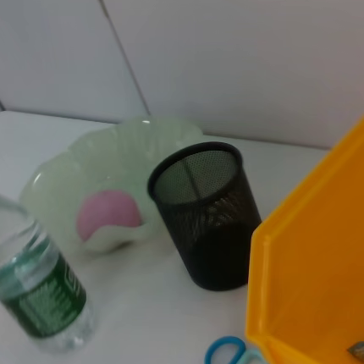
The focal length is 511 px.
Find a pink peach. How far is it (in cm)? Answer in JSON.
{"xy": [108, 214], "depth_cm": 51.5}
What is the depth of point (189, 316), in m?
0.437
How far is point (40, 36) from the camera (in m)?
0.755
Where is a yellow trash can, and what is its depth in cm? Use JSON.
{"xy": [338, 241], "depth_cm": 37.1}
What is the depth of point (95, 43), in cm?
68.9
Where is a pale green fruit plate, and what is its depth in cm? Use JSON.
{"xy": [59, 174], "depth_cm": 62.0}
